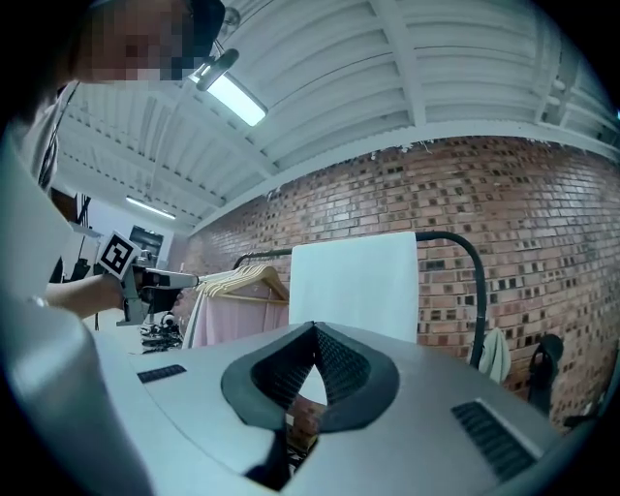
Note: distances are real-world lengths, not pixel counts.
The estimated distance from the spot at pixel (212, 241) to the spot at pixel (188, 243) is 2.08 meters.
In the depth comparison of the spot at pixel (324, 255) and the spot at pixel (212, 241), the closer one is the spot at pixel (324, 255).
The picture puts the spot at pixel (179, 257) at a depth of 3.40 meters.
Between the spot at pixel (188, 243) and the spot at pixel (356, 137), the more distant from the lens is the spot at pixel (188, 243).
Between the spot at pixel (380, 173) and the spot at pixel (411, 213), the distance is 0.39 meters.
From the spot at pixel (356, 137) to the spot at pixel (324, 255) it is 1.54 meters.
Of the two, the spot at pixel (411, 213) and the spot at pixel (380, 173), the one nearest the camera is the spot at pixel (411, 213).
